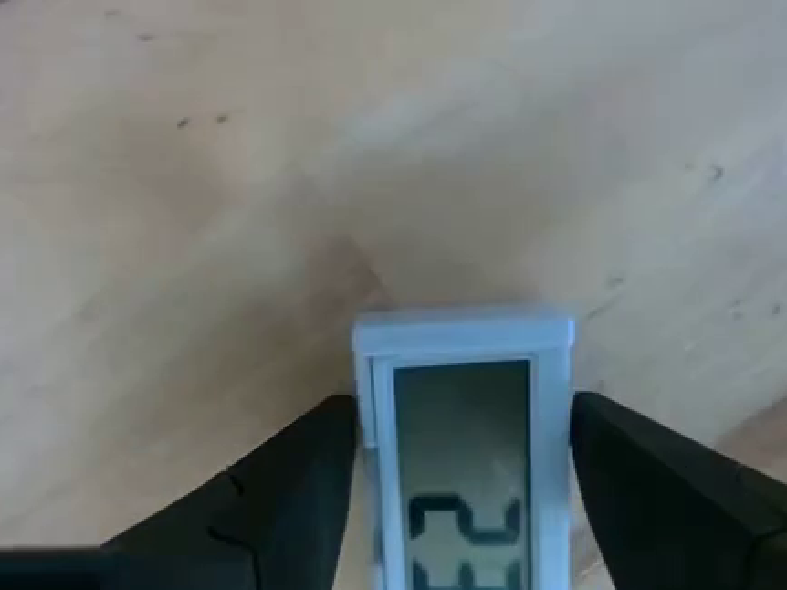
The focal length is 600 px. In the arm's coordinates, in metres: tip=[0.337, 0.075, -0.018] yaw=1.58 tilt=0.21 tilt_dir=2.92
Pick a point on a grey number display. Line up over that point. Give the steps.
Grey number display: at (464, 464)
Going straight down, the gripper lands at: (475, 426)
Offset right in the picture ≈ -0.004 m
Offset up in the picture ≈ -0.001 m
Picture right, in the arm's axes = (cos(yaw), sin(yaw)) = (cos(1.58), sin(1.58)) = (-0.009, 1.000)
Picture up, in the arm's axes = (-sin(yaw), cos(yaw)) = (-1.000, -0.009)
Move = offset right × picture right + offset up × picture up = -0.004 × (-0.009, 1.000) + (-0.001) × (-1.000, -0.009) = (0.001, -0.004) m
Goal = tip + move = (0.337, 0.075) + (0.001, -0.004) = (0.338, 0.071) m
Distance to move = √(0.001² + (-0.004)²) = 0.004 m
Lined up before the move (within 0.02 m)? 0.004 < 0.02, so yes
